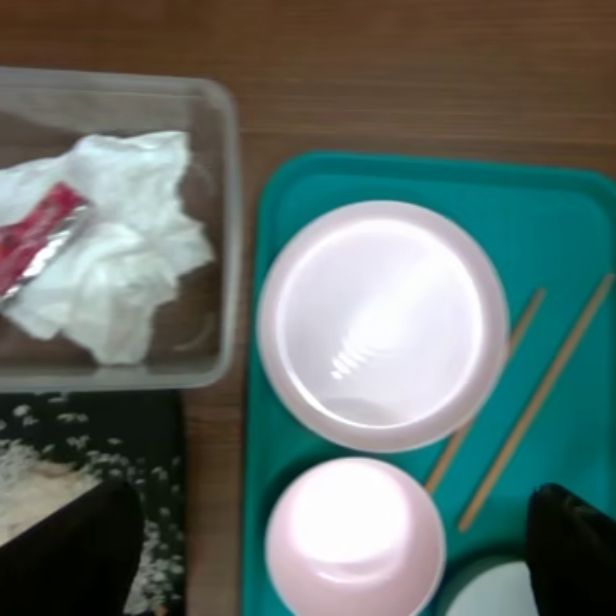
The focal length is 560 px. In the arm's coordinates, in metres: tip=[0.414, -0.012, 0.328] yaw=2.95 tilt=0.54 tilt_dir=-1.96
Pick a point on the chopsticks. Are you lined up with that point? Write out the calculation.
Chopsticks: at (536, 399)
Spot straight below the gripper: (284, 386)
Error right in the image: about 0.199 m
Error up in the image: about -0.011 m
Image right, in the arm's axes = (cos(yaw), sin(yaw)) = (cos(2.95), sin(2.95)) = (-0.982, 0.190)
Image up, in the arm's axes = (-sin(yaw), cos(yaw)) = (-0.190, -0.982)
Move = error right * image right + error up * image up = 0.199 * (-0.982, 0.190) + (-0.011) * (-0.190, -0.982) = (-0.193, 0.049) m
New position = tip + move = (0.414, -0.012) + (-0.193, 0.049) = (0.221, 0.037) m
Distance to move = sqrt((-0.193)^2 + 0.049^2) = 0.199 m
Lined up (within 0.02 m)? 0.199 >= 0.02, so no
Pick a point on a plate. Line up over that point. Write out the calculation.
Plate: at (382, 322)
Spot straight below the gripper: (284, 386)
Error right in the image: about 0.074 m
Error up in the image: about 0.048 m
Image right, in the arm's axes = (cos(yaw), sin(yaw)) = (cos(2.95), sin(2.95)) = (-0.982, 0.190)
Image up, in the arm's axes = (-sin(yaw), cos(yaw)) = (-0.190, -0.982)
Move = error right * image right + error up * image up = 0.074 * (-0.982, 0.190) + 0.048 * (-0.190, -0.982) = (-0.082, -0.033) m
New position = tip + move = (0.414, -0.012) + (-0.082, -0.033) = (0.332, -0.045) m
Distance to move = sqrt((-0.082)^2 + (-0.033)^2) = 0.088 m
Already lined up (within 0.02 m)? 0.088 >= 0.02, so no
